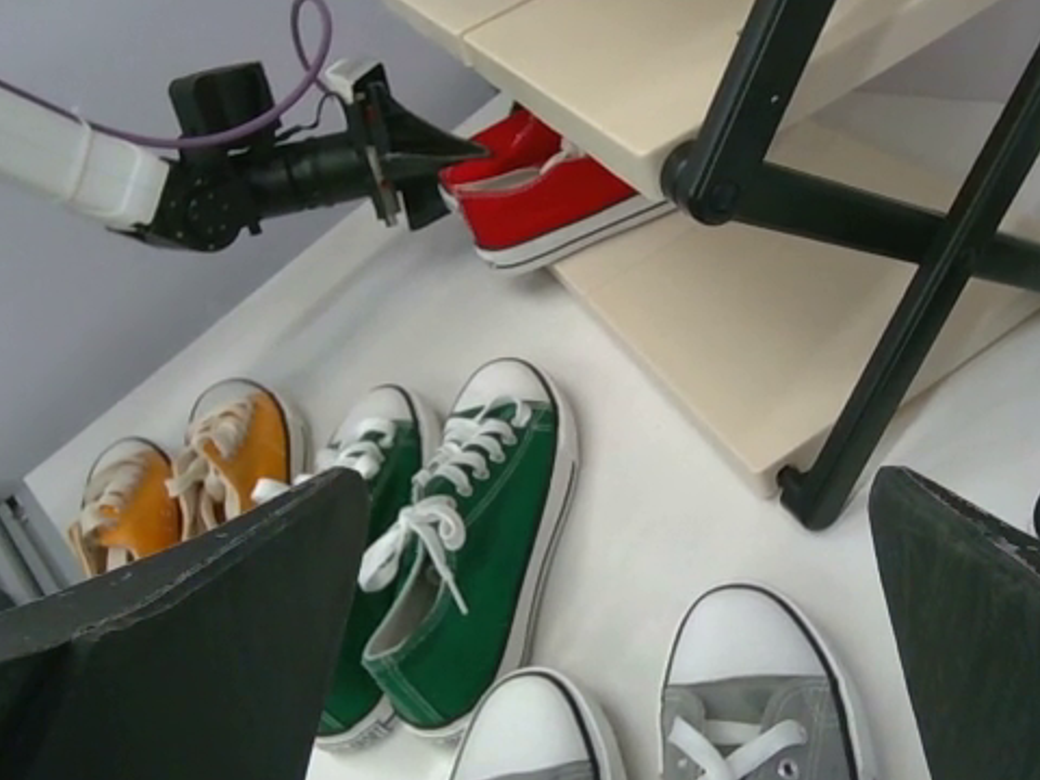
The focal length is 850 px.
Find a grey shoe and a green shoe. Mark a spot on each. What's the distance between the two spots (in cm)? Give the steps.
Grey shoe: pixel (763, 755), depth ≈ 32.1 cm
Green shoe: pixel (471, 549), depth ≈ 45.0 cm
Offset in the image plane ≈ 14.6 cm
Depth offset = 45.0 - 32.1 = 12.9 cm
Distance = √(offset in the image plane² + depth offset²) = √(14.6² + 12.9²) = 19.5 cm
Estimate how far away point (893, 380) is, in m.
0.411
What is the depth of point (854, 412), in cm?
41.9
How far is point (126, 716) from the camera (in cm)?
7.8
